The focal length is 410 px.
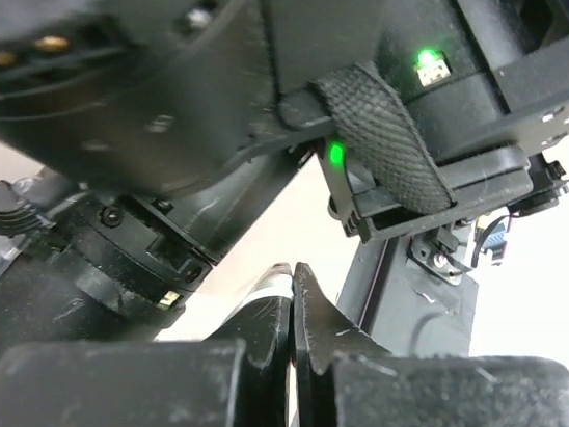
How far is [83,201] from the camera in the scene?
0.10 m

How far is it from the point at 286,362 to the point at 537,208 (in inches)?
14.58

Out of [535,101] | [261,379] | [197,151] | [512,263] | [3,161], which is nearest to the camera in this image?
[261,379]

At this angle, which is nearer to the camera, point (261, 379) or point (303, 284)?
point (261, 379)

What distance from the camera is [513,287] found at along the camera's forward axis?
0.48m

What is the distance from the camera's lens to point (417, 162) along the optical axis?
3.73 inches

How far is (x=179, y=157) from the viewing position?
7.1 centimetres

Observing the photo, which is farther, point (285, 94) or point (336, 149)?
point (336, 149)

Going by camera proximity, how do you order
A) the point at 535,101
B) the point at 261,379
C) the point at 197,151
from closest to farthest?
the point at 261,379 < the point at 197,151 < the point at 535,101

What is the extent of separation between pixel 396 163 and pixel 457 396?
0.226 ft

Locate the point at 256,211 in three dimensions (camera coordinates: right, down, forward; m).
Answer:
(-0.008, -0.001, 0.121)

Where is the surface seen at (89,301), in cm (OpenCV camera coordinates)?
(-4.7, 2.1, 9.8)

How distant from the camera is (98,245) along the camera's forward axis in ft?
0.33

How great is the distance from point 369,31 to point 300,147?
51mm

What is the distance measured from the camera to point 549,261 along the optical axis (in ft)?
1.72

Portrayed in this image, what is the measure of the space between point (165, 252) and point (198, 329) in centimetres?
19.7

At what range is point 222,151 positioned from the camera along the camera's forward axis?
0.250 feet

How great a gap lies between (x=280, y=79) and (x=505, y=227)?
0.51m

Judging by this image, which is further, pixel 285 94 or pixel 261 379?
pixel 285 94

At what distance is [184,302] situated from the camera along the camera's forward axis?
12.0cm

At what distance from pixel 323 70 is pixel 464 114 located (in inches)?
1.76

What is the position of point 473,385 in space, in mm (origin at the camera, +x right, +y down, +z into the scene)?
(15, 14, 31)

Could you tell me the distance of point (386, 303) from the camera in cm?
37.3
